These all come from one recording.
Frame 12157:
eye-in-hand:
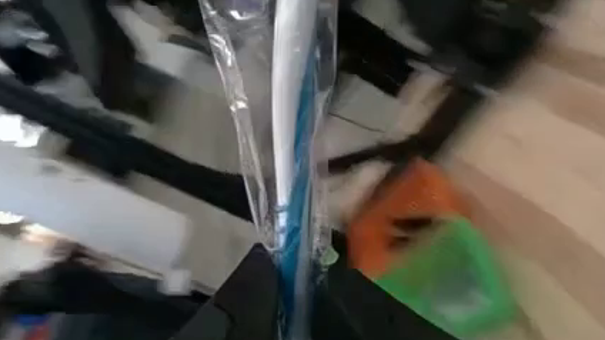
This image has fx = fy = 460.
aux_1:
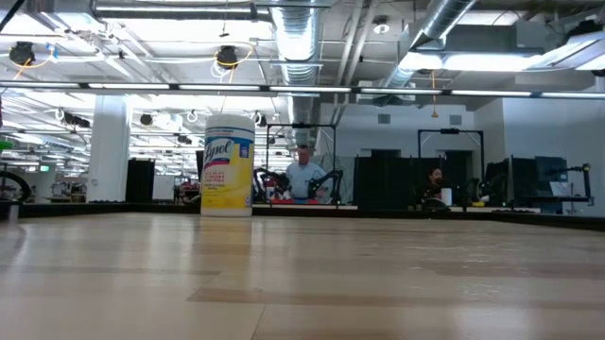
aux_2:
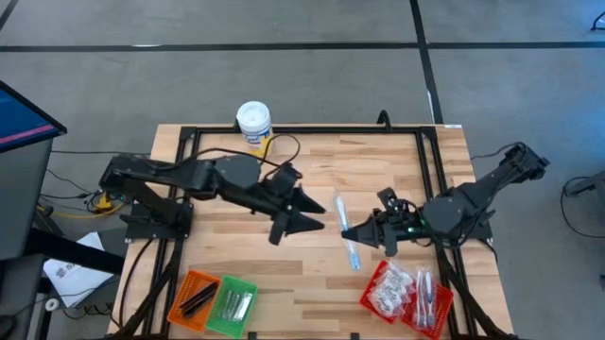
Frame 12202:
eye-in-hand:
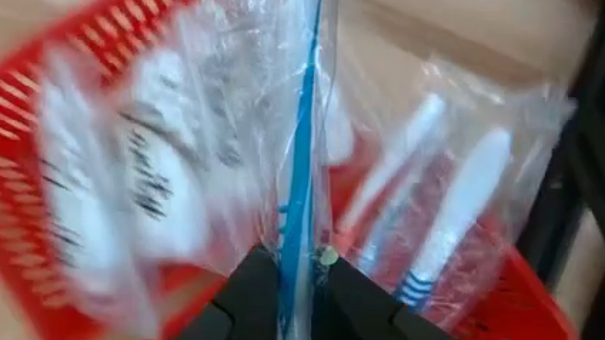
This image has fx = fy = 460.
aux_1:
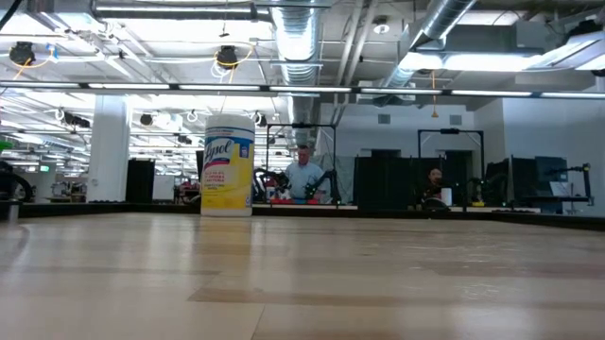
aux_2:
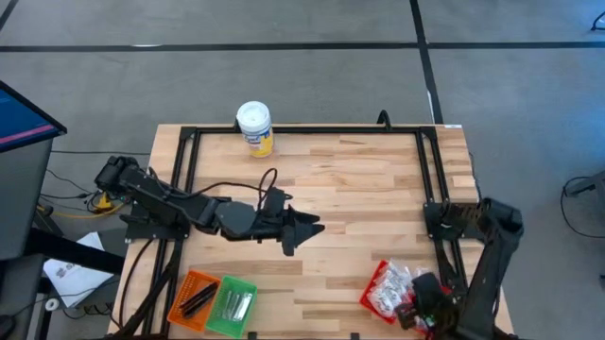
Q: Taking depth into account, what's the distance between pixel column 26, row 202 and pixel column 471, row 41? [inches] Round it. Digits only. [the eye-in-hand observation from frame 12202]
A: 9
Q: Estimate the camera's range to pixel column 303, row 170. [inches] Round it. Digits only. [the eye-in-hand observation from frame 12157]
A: 4
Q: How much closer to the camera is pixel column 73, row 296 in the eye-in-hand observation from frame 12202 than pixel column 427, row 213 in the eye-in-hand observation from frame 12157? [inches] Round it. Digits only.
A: 18
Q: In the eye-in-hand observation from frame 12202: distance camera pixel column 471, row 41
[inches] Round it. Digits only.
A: 10
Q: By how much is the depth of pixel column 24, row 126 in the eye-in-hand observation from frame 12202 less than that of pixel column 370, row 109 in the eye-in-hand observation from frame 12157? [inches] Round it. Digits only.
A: 32
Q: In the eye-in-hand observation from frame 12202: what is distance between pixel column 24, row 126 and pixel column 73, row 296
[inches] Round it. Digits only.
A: 3
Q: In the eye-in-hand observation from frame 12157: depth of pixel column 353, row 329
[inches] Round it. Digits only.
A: 3
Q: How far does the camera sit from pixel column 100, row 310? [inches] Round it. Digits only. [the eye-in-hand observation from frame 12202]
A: 6
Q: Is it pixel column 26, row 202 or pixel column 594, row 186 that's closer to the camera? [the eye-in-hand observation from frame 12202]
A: pixel column 26, row 202
